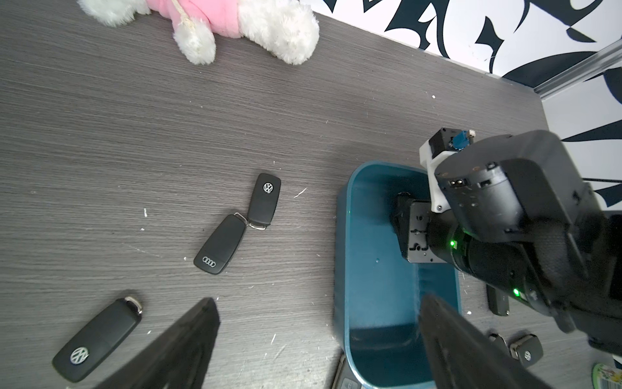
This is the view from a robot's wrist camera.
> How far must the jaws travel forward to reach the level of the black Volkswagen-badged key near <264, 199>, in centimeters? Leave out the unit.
18.7
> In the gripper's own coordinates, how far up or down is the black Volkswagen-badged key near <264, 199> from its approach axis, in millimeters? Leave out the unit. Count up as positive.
-53
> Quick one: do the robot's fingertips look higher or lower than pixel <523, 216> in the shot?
lower
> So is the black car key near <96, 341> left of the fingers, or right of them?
left
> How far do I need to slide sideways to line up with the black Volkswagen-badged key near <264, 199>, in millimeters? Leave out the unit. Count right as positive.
-66
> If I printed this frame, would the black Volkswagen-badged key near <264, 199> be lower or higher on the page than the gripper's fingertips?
higher
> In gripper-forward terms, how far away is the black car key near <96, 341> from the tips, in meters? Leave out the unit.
0.059
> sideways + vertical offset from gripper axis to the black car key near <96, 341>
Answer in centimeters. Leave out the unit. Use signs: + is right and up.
-20.6, -12.4
